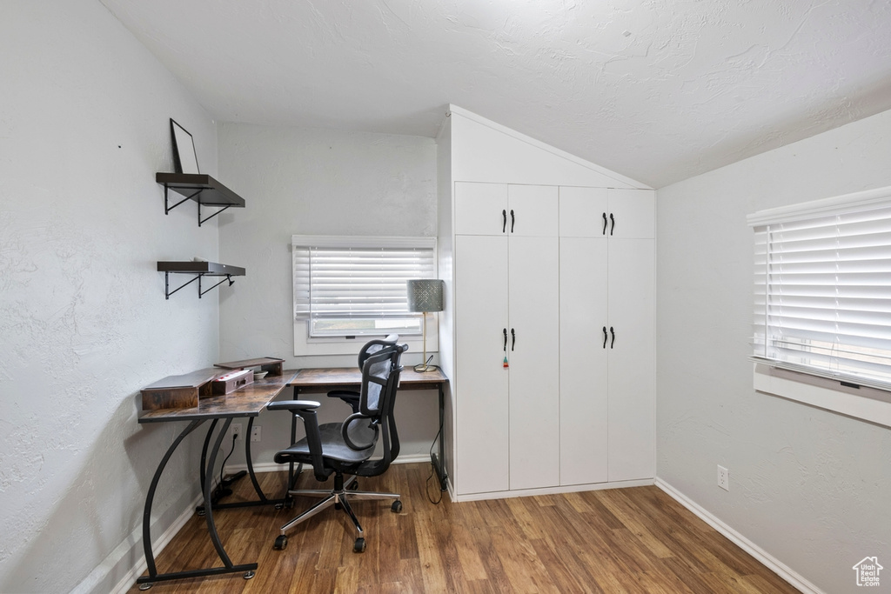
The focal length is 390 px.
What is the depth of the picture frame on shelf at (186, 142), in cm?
238.3
